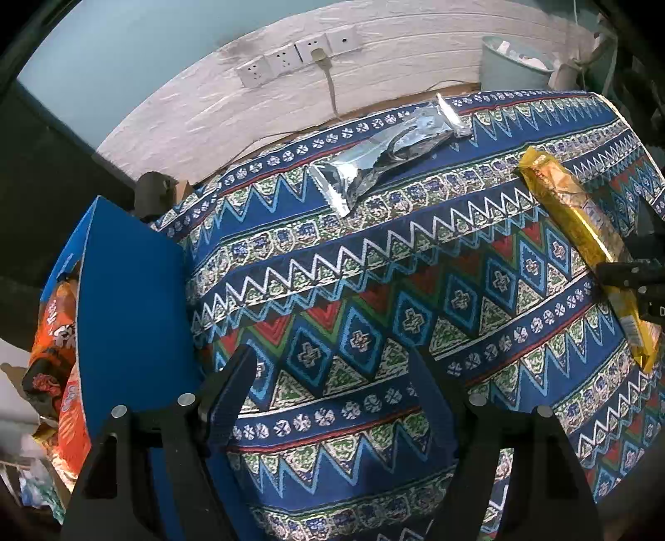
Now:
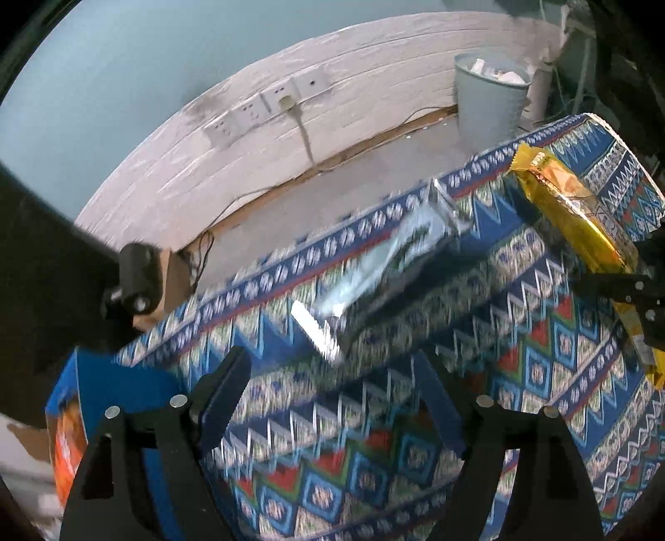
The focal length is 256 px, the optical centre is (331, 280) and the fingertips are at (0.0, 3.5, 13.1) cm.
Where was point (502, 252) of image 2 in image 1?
[497, 161]
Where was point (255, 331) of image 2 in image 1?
[272, 191]
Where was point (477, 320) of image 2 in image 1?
[472, 205]
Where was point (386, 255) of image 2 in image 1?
[393, 134]
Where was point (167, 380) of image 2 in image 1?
[174, 250]
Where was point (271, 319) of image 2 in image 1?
[288, 182]
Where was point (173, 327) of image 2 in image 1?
[191, 202]
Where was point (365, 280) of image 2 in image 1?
[374, 146]
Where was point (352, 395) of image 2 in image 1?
[353, 248]
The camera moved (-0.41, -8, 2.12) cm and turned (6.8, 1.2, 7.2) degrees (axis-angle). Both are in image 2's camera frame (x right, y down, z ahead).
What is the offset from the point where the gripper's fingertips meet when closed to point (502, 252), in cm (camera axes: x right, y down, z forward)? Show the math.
Match in image 1: (497, 161)
Lens distortion: too large to triangulate
Depth ≈ 16.8 cm
Right of the camera ≈ 13.6 cm
Down from the camera ≈ -2.2 cm
From the fingertips = (right, down, depth) − fingertips = (13.6, -2.2, 16.8) − (0.0, 3.5, 13.1) = (13.6, -5.7, 3.7) cm
Between the fingers? no
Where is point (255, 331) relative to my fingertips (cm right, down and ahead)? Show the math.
Match in image 1: (272, 191)
Lens distortion: too large to triangulate
Depth ≈ 18.4 cm
Right of the camera ≈ -5.7 cm
Down from the camera ≈ 3.9 cm
From the fingertips = (right, down, depth) − fingertips = (-5.7, 3.9, 18.4) − (0.0, 3.5, 13.1) = (-5.7, 0.4, 5.3) cm
Between the fingers? no
